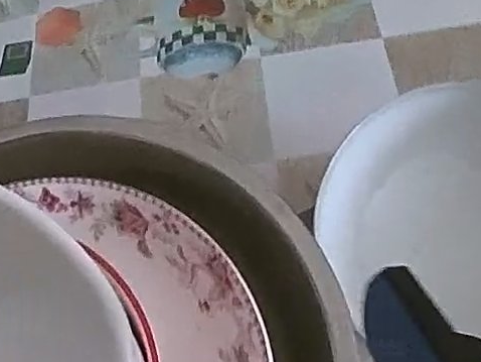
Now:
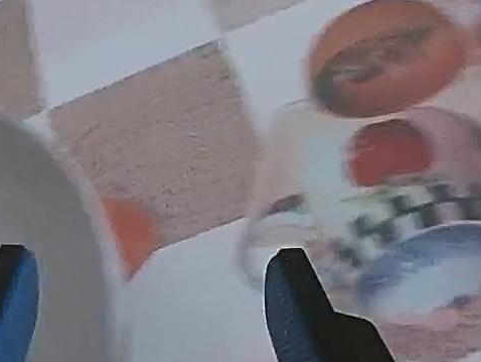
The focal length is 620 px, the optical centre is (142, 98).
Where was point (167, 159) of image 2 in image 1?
out of view
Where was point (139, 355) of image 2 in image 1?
out of view
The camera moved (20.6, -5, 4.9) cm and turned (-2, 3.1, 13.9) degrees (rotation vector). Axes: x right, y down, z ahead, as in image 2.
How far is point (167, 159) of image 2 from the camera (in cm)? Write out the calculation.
Match in image 1: out of view, so can't triangulate
Estimated depth ≈ 19.5 cm
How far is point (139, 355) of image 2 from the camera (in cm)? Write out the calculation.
Match in image 1: out of view, so can't triangulate
Estimated depth ≈ 17.1 cm
